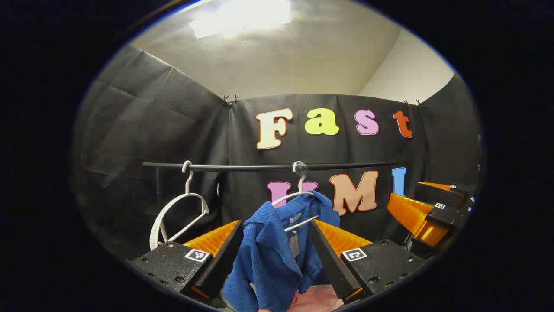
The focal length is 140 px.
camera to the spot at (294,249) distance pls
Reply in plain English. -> Maybe 0.264 metres.
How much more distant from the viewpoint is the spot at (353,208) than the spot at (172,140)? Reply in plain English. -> 0.138 metres more distance.
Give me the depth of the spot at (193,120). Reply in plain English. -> The depth is 0.701 metres.
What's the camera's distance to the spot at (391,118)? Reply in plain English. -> It's about 0.766 metres away.
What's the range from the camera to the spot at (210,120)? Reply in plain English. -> 0.849 metres from the camera.
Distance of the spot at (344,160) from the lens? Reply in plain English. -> Around 0.781 metres.
